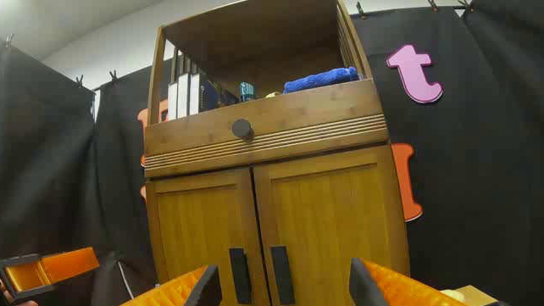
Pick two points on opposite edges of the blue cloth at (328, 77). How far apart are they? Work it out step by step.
Real size ≈ 18.0 cm
Edge pixels: (284, 86), (356, 72)
Size in the image = √((356 − 284)² + (86 − 72)²) = 73 px
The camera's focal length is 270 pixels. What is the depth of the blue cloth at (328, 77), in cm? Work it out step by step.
Depth = focal length × real size ÷ size in the image = 270 × 18.0 ÷ 73 = 66.6 cm
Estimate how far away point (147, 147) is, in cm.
64.0
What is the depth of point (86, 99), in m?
1.199
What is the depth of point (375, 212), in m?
0.494
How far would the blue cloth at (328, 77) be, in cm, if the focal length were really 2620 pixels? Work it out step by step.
Depth = focal length × real size ÷ size in the image = 2620 × 18.0 ÷ 73 = 646.0 cm
